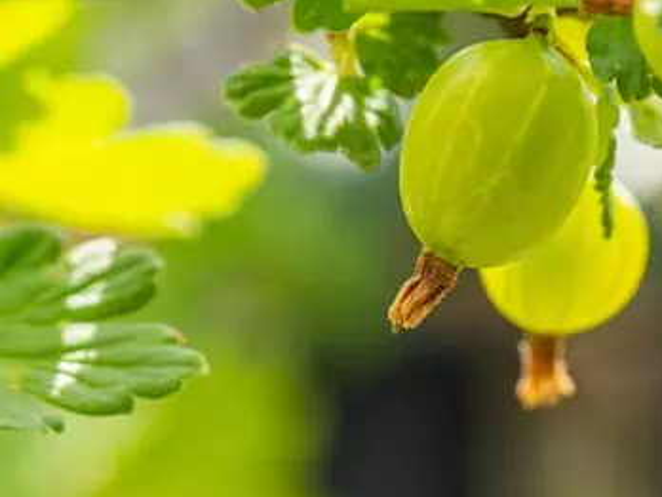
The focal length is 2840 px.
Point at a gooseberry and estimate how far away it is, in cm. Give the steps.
Location: (489, 162)
Opposite edges: (409, 326), (546, 44)
Span in the image = √((546 - 409)² + (326 - 44)²) = 314 px
Physical span ≈ 2.7 cm
Depth = focal length · physical span / span in the image = 2840 · 2.7 / 314 = 24.4 cm
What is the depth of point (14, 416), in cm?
26.8
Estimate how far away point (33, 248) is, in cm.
29.4
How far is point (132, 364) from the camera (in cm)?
28.3
